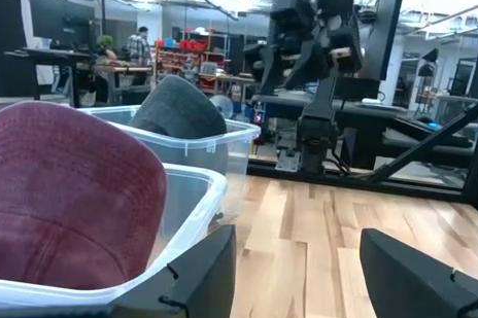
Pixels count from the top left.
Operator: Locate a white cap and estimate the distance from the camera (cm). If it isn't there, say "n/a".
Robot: n/a
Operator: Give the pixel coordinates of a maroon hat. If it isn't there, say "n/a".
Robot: <44, 202>
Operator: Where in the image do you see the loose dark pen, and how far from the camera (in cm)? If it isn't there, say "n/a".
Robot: n/a
